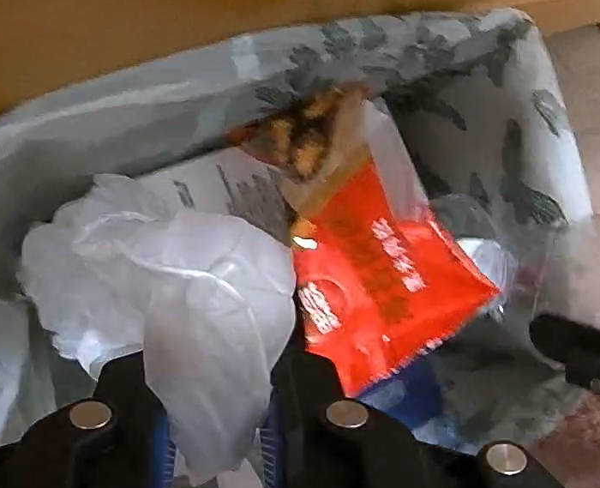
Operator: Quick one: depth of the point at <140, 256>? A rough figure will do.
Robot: roughly 10 cm
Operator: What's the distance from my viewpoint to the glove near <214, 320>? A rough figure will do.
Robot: roughly 9 cm
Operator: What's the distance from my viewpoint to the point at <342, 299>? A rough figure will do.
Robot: roughly 20 cm
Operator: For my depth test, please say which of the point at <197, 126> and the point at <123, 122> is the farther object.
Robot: the point at <197, 126>
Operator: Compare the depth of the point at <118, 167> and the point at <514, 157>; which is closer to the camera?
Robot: the point at <118, 167>
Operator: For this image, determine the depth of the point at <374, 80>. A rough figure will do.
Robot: roughly 23 cm
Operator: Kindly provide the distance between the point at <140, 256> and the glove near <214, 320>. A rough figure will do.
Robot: roughly 2 cm
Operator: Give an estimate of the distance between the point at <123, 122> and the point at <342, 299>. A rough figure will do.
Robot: roughly 10 cm
